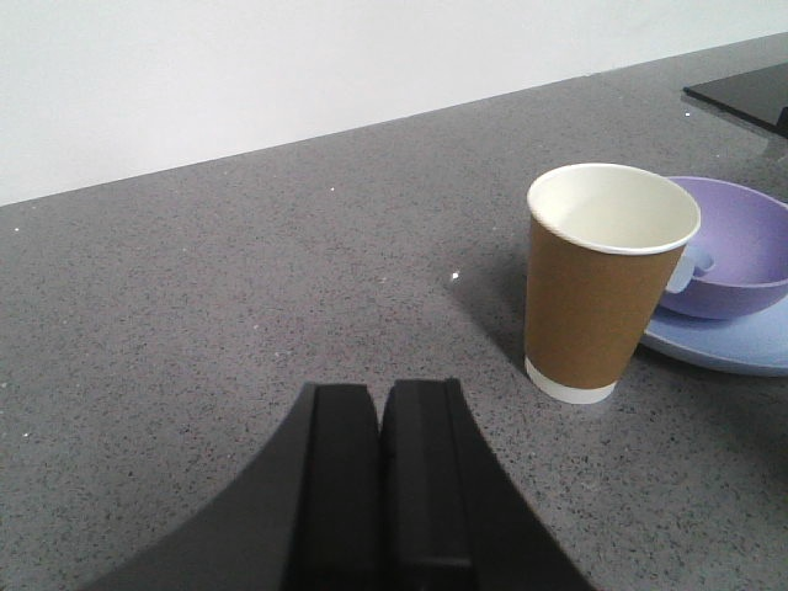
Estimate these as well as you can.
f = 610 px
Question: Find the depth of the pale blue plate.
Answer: Around 0.409 meters

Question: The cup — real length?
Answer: Around 0.139 meters

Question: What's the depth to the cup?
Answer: Around 0.365 meters

